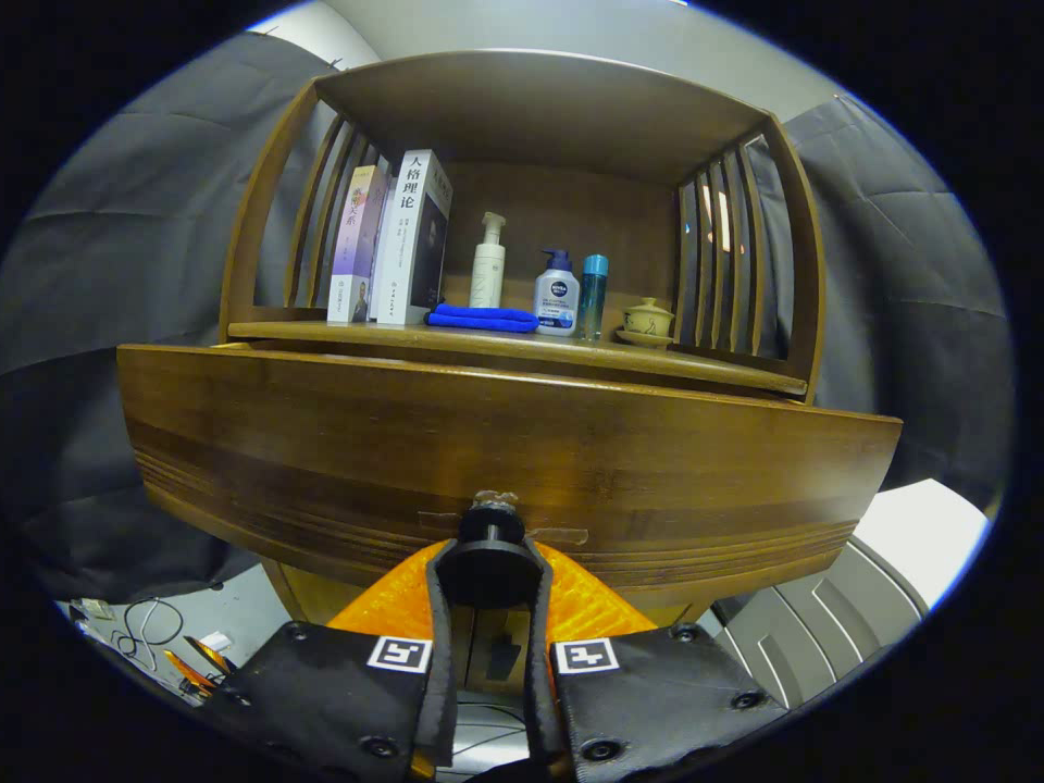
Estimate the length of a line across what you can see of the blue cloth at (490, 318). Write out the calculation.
True size ~ 14.5 cm
Edges: (429, 313), (537, 322)
Size in pixels = sqrt((537 - 429)**2 + (322 - 313)**2) = 108 px
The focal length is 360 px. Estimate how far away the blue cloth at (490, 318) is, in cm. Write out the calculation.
Distance from the camera = focal length * true size / size in pixels = 360 * 14.5 / 108 = 48.3 cm
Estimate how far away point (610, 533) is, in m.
0.145
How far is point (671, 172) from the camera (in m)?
0.431
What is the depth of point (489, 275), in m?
0.506
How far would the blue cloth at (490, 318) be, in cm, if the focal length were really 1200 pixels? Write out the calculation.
Distance from the camera = focal length * true size / size in pixels = 1200 * 14.5 / 108 = 161.1 cm
